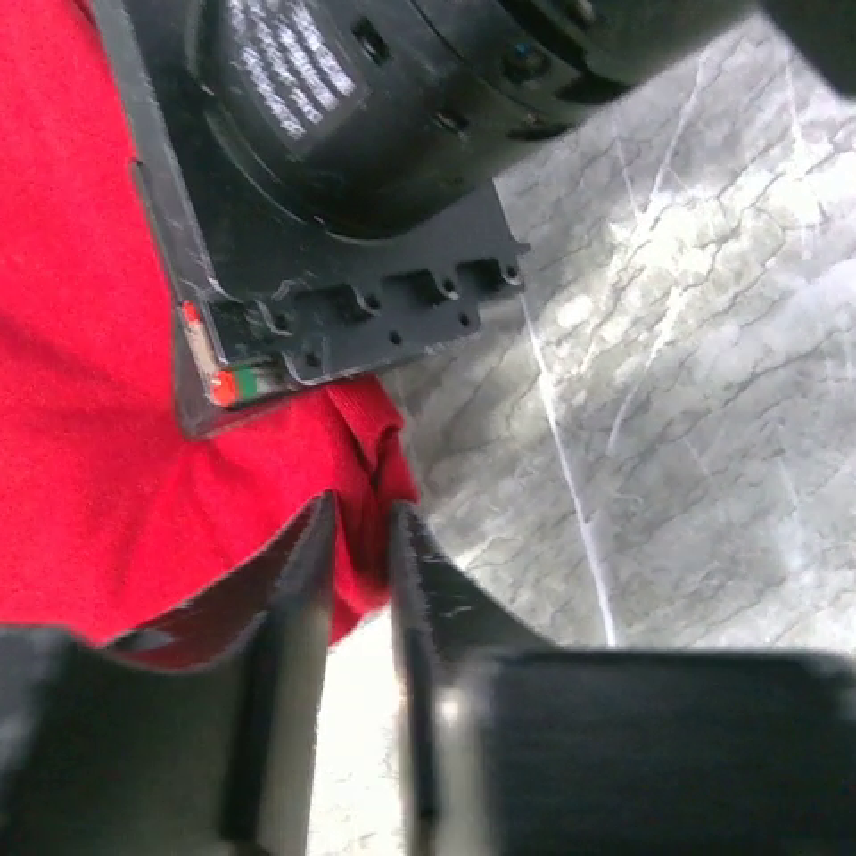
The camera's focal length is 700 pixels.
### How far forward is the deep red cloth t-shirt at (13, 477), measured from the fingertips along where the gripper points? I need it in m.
0.040 m

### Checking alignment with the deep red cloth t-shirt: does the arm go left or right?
left

